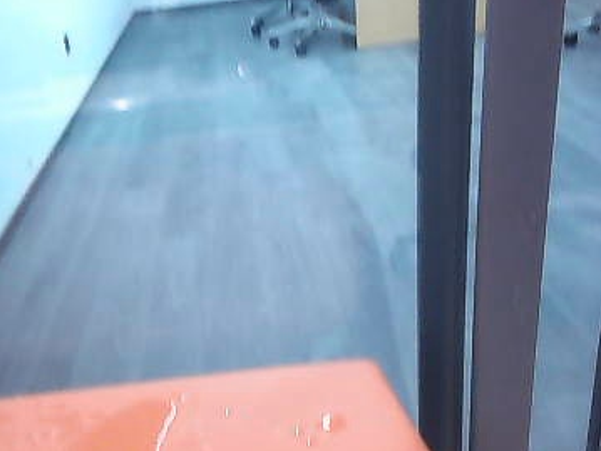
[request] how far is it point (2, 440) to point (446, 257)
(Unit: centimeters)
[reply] 33.0
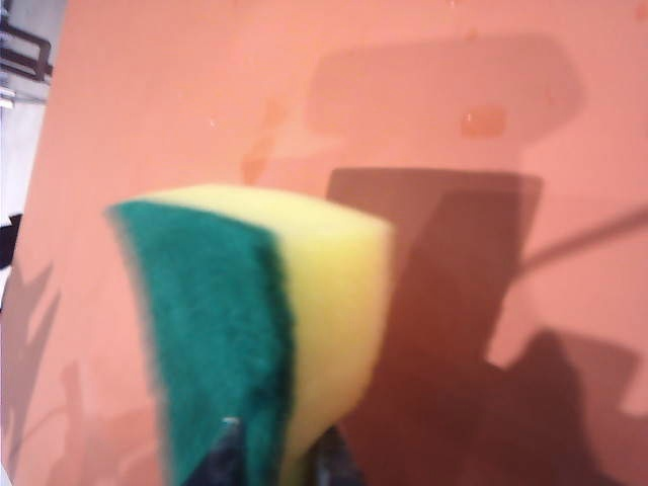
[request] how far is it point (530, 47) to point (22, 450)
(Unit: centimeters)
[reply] 38.2
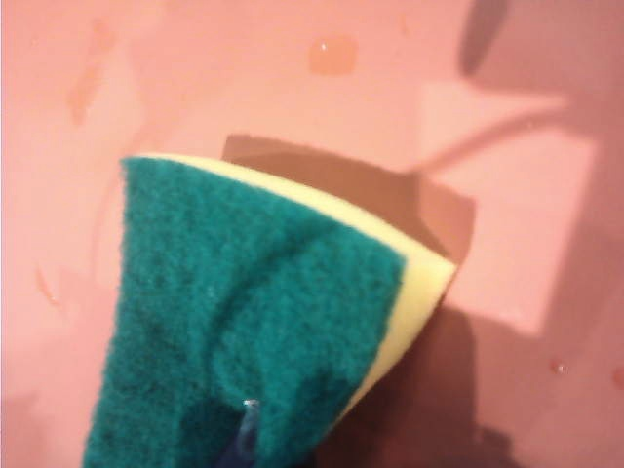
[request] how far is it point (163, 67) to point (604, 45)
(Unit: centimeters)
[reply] 11.3
